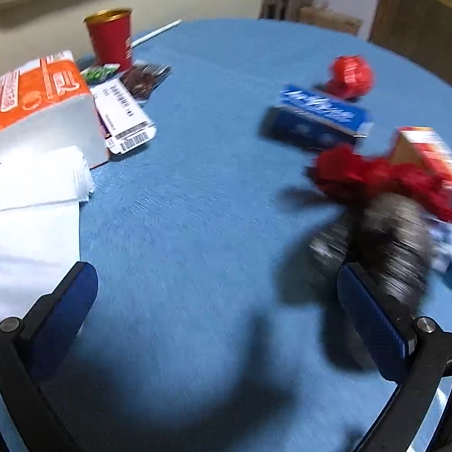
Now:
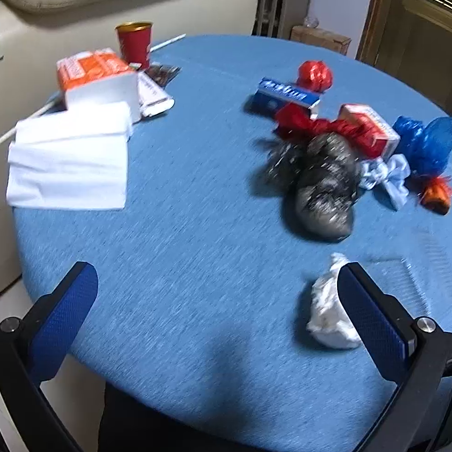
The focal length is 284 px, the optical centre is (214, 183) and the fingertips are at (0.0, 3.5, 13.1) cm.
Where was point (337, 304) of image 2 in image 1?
out of view
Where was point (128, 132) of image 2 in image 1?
[83, 194]
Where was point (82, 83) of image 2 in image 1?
[11, 120]
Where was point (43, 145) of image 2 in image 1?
out of view
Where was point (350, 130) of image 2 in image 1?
[423, 182]
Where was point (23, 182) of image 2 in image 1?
out of view
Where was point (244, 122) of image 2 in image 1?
[261, 155]
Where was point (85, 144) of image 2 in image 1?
[24, 220]
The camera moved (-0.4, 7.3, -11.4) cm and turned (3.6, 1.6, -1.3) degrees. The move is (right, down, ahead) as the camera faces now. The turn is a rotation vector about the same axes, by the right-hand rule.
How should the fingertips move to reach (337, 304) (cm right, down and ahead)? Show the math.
In image 1: out of view, so can't triangulate
Depth ~ 15.4 cm
Right of the camera ~ 7.7 cm
Down from the camera ~ 7.6 cm
Offset = (right, down, depth) - fingertips = (7.7, 7.6, 15.4) - (0.0, 3.5, 13.1) = (7.7, 4.1, 2.3) cm
Would closing now pinch that exact spot? no
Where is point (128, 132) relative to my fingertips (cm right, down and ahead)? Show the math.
In image 1: (83, 194)
Lens distortion: significant, but it mostly cancels in the depth
With the camera's turn undone = (83, 194) rotated by (-3.6, -1.6, 1.3) degrees = (72, 209)
Disparity in y = 209 - 132 = 77 px
Pixels from centre = 209 - 183 = 26 px
Depth = (focal length * move down - pixels from centre * move ahead) / disparity = (284 * 7.3 - 26 * (-11.4)) / 77 = (2073.2 - (-296.4)) / 77 = 2369.6 / 77 = 30.8 cm
Right of the camera ~ -9.9 cm
Down from the camera ~ -5.8 cm
Offset = (right, down, depth) - fingertips = (-9.9, -5.8, 30.8) - (0.0, 3.5, 13.1) = (-9.9, -9.3, 17.7) cm
Would closing now pinch that exact spot? no
